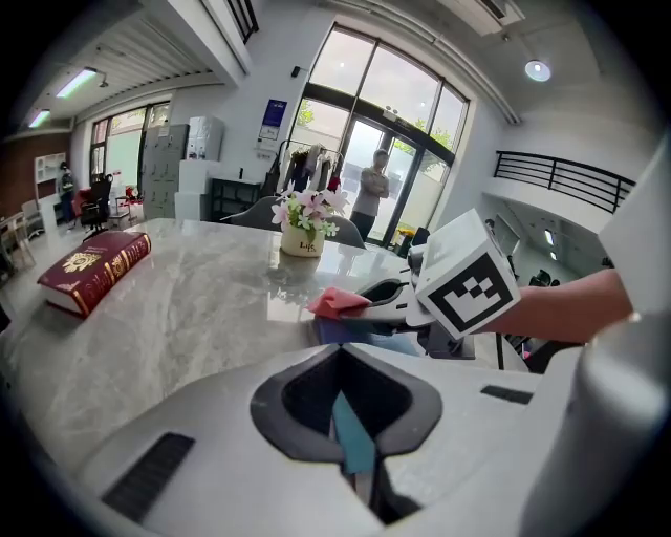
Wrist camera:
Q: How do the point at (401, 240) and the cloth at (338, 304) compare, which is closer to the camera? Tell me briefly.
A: The cloth at (338, 304) is nearer the lens.
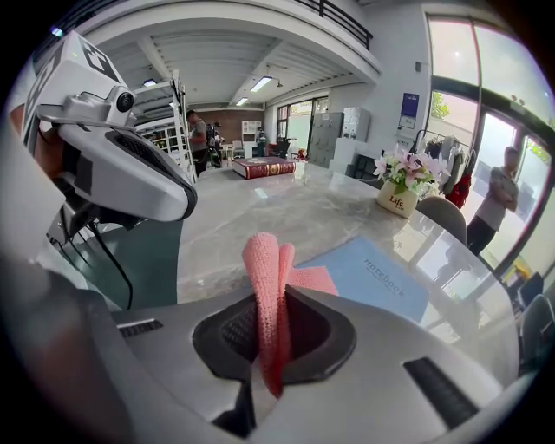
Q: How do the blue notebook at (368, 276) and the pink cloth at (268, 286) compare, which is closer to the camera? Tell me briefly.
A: The pink cloth is nearer the lens.
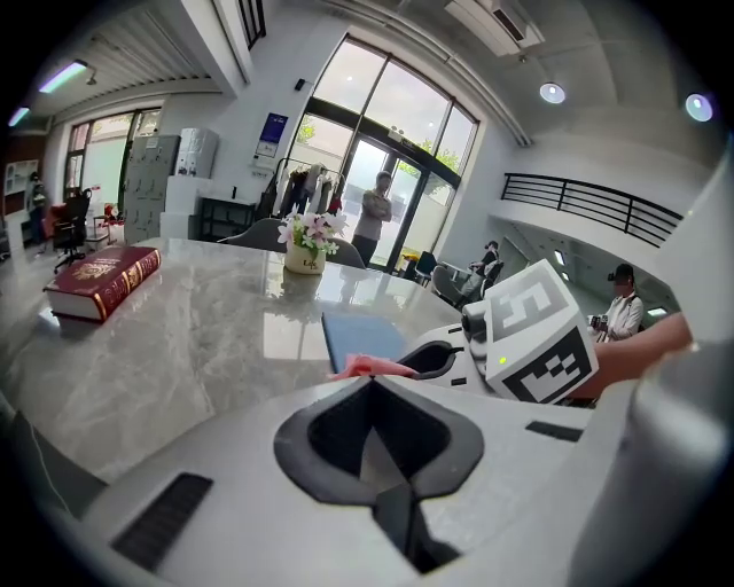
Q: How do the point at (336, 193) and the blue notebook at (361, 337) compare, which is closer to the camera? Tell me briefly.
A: The blue notebook at (361, 337) is nearer the lens.
